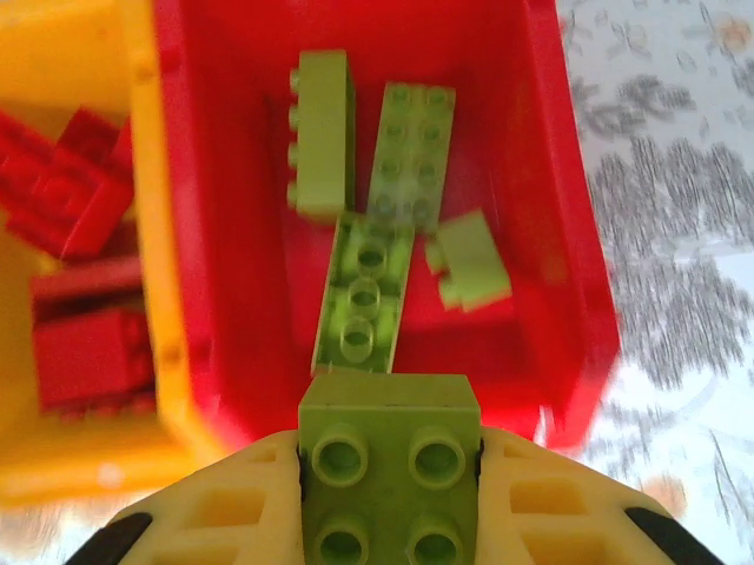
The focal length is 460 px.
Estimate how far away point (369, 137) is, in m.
0.208
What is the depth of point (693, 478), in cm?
19.1
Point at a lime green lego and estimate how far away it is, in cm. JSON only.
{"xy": [391, 441], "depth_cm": 7.3}
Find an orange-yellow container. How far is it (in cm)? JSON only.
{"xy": [72, 53], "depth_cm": 16.3}
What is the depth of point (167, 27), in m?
0.140
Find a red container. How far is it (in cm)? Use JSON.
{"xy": [535, 352], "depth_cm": 17.4}
